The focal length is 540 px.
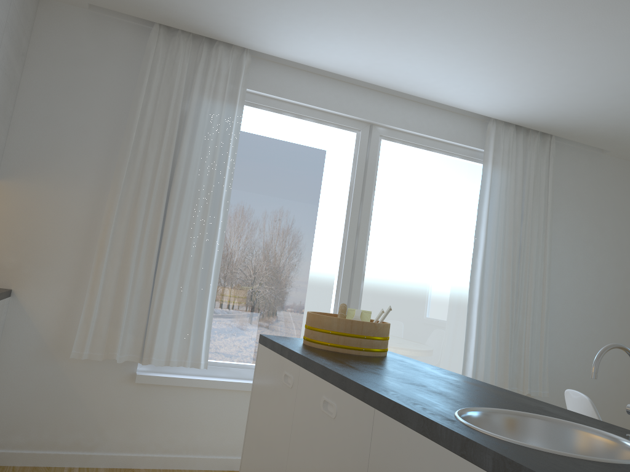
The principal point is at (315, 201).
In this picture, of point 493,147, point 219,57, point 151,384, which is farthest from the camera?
point 493,147

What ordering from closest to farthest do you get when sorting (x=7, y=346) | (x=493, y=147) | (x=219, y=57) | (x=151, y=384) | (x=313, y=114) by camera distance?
(x=7, y=346) < (x=151, y=384) < (x=219, y=57) < (x=313, y=114) < (x=493, y=147)

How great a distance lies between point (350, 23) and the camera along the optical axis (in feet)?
10.2

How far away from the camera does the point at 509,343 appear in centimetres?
409

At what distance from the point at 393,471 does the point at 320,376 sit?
533 mm

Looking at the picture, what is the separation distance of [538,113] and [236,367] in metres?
2.84

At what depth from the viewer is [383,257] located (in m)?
4.05

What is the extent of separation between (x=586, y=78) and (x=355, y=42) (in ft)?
4.77

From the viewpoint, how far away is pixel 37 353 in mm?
3116

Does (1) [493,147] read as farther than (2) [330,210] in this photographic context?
Yes

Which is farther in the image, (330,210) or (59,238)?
(330,210)

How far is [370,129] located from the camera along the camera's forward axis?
4131 mm

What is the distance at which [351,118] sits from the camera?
404 centimetres

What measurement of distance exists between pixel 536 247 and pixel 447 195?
0.83 m

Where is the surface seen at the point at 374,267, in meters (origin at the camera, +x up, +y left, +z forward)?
(-0.48, -0.44, 4.02)

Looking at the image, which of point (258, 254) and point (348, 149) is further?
point (348, 149)

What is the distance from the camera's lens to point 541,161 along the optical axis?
450 centimetres

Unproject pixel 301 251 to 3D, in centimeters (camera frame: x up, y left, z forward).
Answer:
(-35, 10, 383)

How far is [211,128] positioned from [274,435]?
204 cm

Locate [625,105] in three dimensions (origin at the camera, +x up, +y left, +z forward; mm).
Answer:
(656, -2113, 3706)

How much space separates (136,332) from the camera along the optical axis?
3.23 m

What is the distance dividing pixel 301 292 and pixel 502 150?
1.97 m

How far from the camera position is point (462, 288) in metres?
4.27
